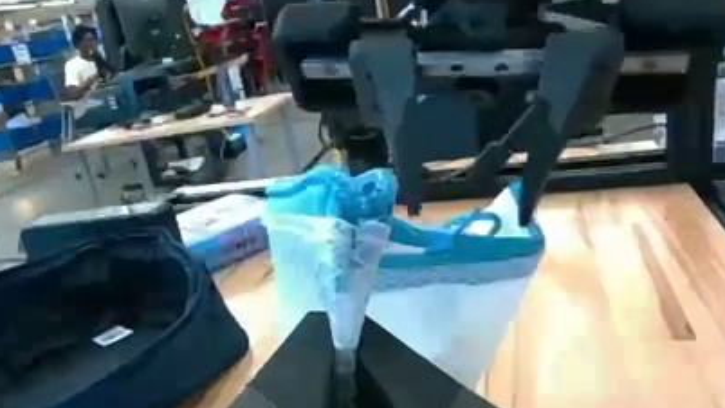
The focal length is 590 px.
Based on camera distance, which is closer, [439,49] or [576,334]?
[439,49]

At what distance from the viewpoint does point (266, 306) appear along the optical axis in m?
0.568

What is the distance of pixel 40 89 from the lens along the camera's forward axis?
12.133ft

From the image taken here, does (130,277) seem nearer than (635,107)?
No

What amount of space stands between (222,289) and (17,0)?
4240 mm

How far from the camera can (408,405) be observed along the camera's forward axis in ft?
0.229

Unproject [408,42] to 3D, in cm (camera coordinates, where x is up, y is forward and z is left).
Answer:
(7.2, 27.1, -1.9)

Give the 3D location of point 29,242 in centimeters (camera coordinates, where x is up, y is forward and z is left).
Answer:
(-4.0, 57.4, 35.1)

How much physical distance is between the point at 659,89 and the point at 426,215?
1.541 feet

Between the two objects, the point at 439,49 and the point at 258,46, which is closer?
the point at 439,49

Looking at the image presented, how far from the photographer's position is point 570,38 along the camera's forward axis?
0.255 m

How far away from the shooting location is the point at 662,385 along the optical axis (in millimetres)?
390

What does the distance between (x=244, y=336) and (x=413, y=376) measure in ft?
1.425

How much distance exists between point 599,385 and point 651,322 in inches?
3.72

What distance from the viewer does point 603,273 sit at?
1.781ft

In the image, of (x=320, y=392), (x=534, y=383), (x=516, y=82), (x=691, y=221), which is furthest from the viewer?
(x=691, y=221)

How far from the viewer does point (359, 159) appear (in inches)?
30.72

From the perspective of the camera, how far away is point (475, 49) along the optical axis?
0.280 meters

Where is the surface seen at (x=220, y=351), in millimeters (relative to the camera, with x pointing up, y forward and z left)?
(-119, 457, 115)

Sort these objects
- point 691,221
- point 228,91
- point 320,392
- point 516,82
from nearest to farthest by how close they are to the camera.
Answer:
point 320,392
point 516,82
point 691,221
point 228,91

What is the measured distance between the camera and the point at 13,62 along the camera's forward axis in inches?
142.44

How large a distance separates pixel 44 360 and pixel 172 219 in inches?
7.08

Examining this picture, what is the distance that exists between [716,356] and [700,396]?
48mm
